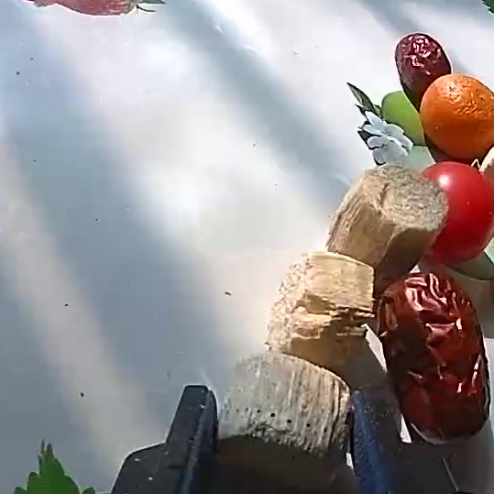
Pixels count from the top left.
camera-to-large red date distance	13.1 centimetres
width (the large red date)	2.4 centimetres
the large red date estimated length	4.3 centimetres
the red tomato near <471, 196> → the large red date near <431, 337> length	5.3 centimetres
